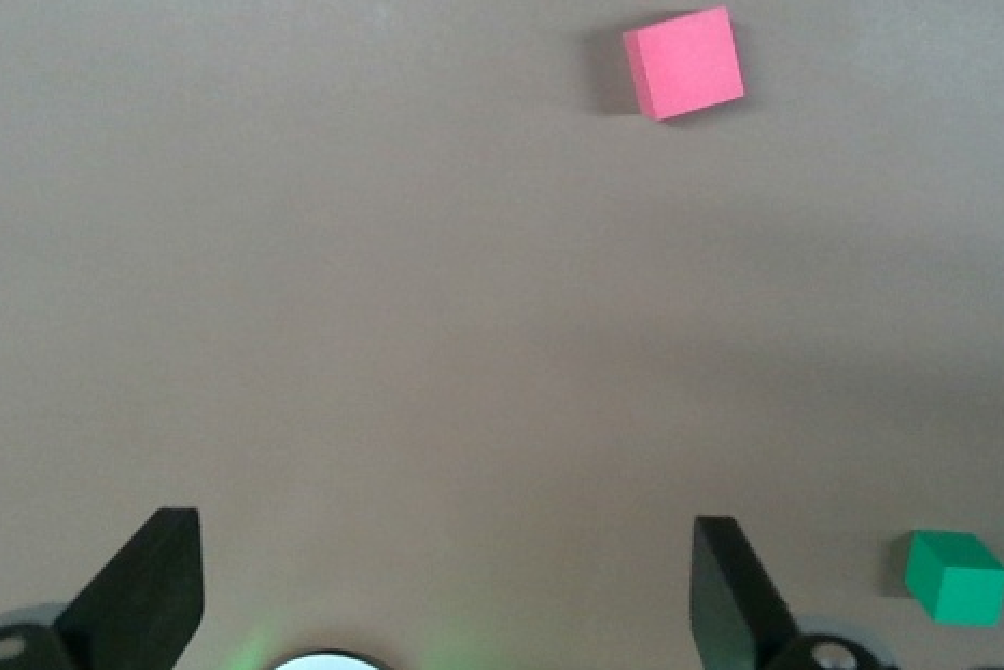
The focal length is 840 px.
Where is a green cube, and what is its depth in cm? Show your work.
Pixel: (957, 576)
Edge pixels: (949, 623), (962, 533)
Span in pixels = √((962 - 949)² + (623 - 533)²) = 91 px
Actual span ≈ 7.0 cm
Depth = focal length × actual span / span in pixels = 840 × 7.0 / 91 = 64.6 cm
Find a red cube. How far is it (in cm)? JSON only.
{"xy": [686, 67], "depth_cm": 53.7}
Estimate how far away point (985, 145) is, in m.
0.604
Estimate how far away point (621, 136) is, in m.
0.606
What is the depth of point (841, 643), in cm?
10.8
